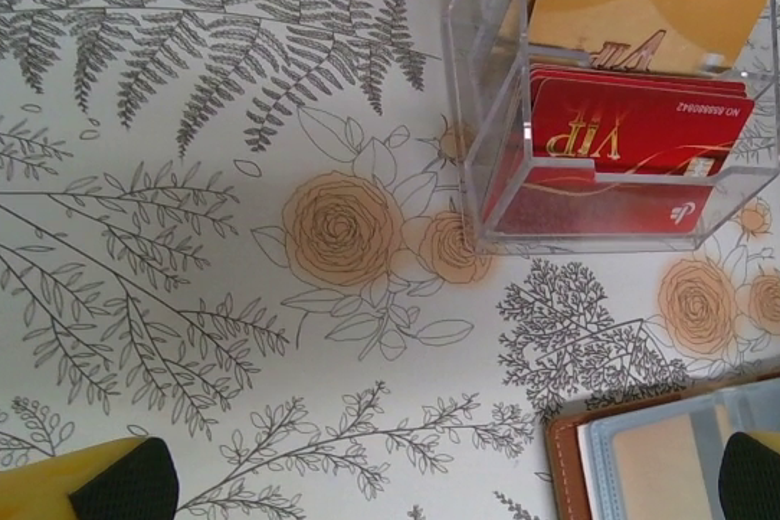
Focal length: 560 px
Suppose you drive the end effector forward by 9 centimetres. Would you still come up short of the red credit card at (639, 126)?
yep
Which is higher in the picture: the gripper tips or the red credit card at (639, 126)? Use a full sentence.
In the picture, the red credit card at (639, 126) appears higher than the gripper tips.
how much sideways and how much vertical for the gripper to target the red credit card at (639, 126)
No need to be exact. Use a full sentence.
Getting the TCP in line with the red credit card at (639, 126) takes 7 centimetres right and 3 centimetres up.
